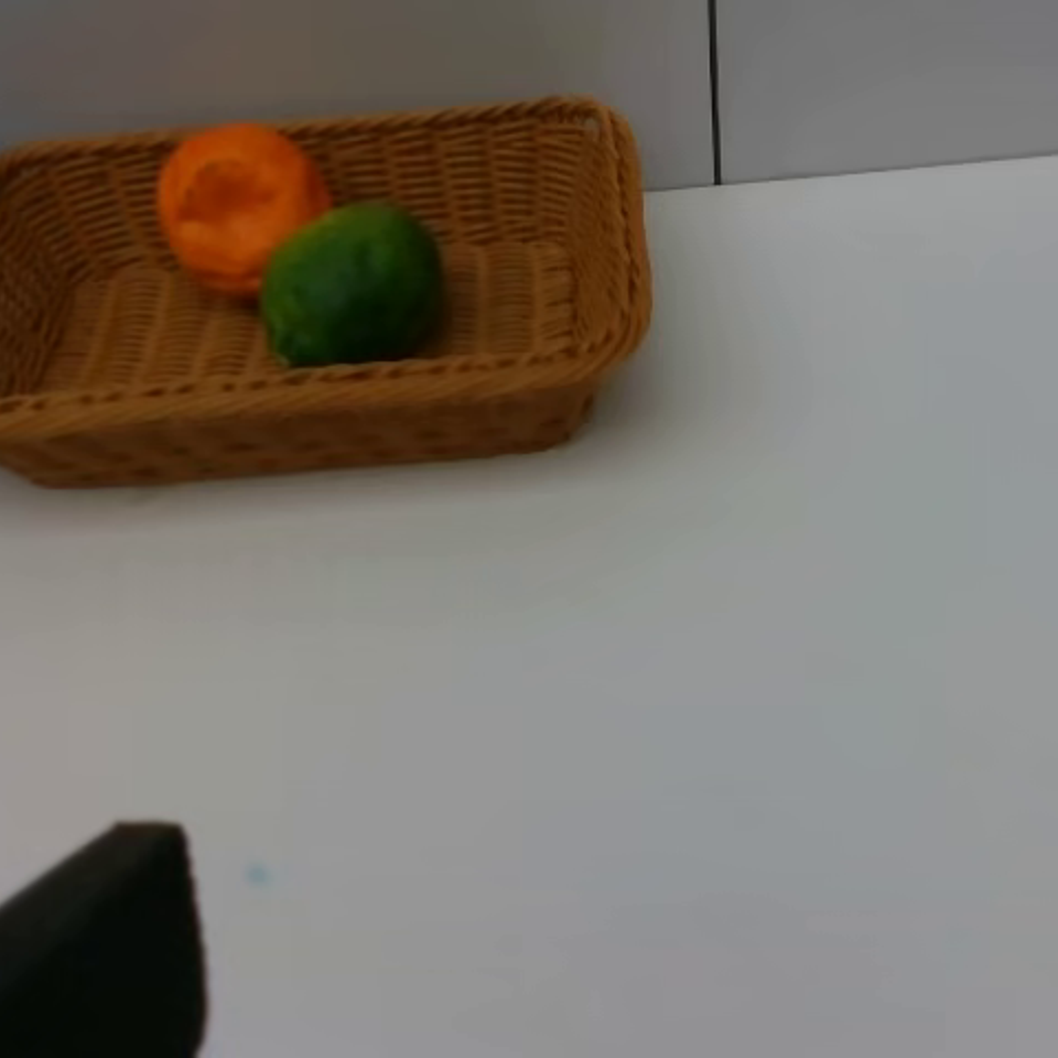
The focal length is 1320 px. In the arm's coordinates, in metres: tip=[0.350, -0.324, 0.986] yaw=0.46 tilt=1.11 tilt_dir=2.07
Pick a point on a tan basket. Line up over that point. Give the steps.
Tan basket: at (91, 430)
Spot straight below the gripper: below the image
Error right in the image: about -0.227 m
Error up in the image: about 0.291 m
Image right, in the arm's axes = (cos(yaw), sin(yaw)) = (cos(0.46), sin(0.46)) = (0.896, 0.444)
Image up, in the arm's axes = (-sin(yaw), cos(yaw)) = (-0.444, 0.896)
Move = error right * image right + error up * image up = -0.227 * (0.896, 0.444) + 0.291 * (-0.444, 0.896) = (-0.333, 0.160) m
Target = tip + move = (0.350, -0.324) + (-0.333, 0.160) = (0.017, -0.164) m
Distance to move = sqrt((-0.333)^2 + 0.160^2) = 0.369 m
Already lined up (within 0.02 m)? 0.369 >= 0.02, so no
